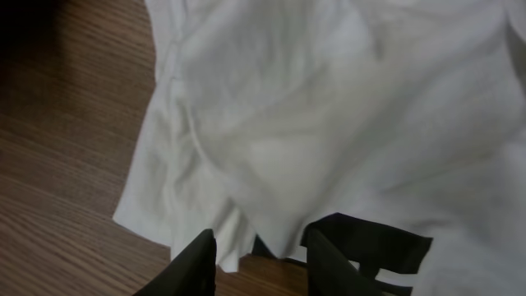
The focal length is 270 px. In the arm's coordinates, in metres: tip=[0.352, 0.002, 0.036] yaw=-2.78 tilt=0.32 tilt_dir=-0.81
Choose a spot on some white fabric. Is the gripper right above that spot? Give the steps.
White fabric: at (337, 105)
Spot straight below the gripper: (272, 201)
Error right in the image ≈ 0.030 m
Error up in the image ≈ 0.050 m
Image right, in the arm's axes = (cos(yaw), sin(yaw)) = (cos(-2.78), sin(-2.78)) = (-0.935, -0.354)
Image up, in the arm's axes = (-sin(yaw), cos(yaw)) = (0.354, -0.935)
Move = error right · image right + error up · image up = 0.030 · (-0.935, -0.354) + 0.050 · (0.354, -0.935) = (-0.010, -0.057) m
Target = tip + move = (0.352, 0.002) + (-0.010, -0.057) = (0.342, -0.055) m
Length of the move = √((-0.010)² + (-0.057)²) = 0.058 m
Lined up (within 0.02 m)? 0.058 ≥ 0.02, so no
